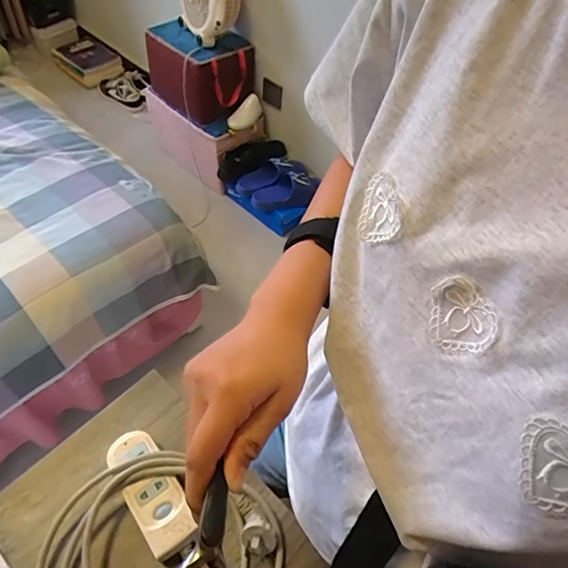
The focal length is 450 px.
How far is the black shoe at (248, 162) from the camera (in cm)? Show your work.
Edge pixels: (218, 176), (282, 142)
True span across the view ≈ 25.6 cm
Span in the image = √((282 - 218)² + (176 - 142)²) = 72 px
Distance from the camera = focal length × true span / span in the image = 450 × 25.6 / 72 = 160.0 cm
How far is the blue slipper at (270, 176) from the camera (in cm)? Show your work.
Edge pixels: (234, 191), (302, 163)
True span across the view ≈ 25.3 cm
Span in the image = √((302 - 234)² + (191 - 163)²) = 74 px
Distance from the camera = focal length × true span / span in the image = 450 × 25.3 / 74 = 153.9 cm
